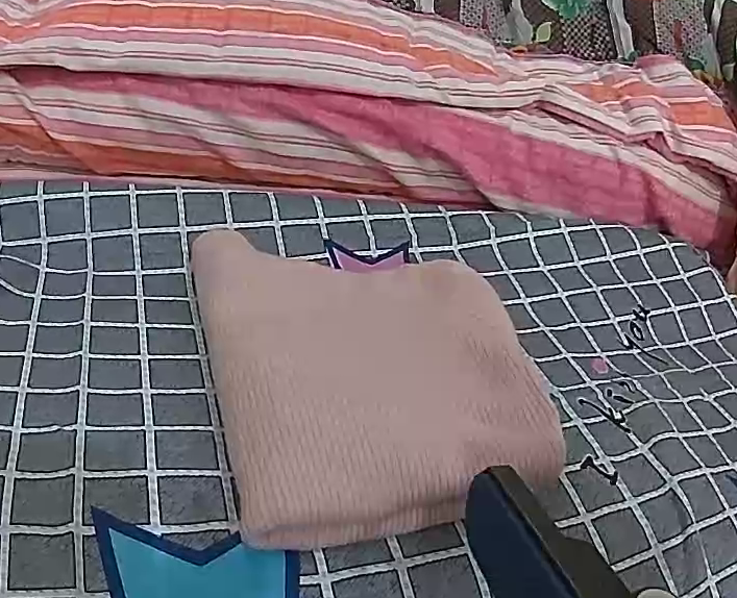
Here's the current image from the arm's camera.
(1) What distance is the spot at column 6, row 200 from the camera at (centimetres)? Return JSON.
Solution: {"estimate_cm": 50.6}
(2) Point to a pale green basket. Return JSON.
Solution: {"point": null}
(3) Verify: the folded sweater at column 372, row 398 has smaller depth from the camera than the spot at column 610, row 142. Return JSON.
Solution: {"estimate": true}
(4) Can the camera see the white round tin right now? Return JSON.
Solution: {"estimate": false}
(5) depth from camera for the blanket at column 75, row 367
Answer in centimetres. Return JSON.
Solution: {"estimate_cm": 40.9}
